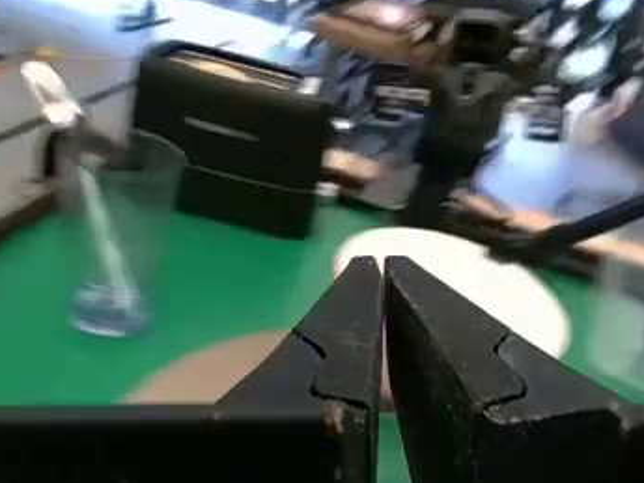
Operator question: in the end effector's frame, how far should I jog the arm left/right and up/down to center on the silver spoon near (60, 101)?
20.5 cm left, 4.2 cm down.
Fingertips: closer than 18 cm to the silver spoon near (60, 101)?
No.
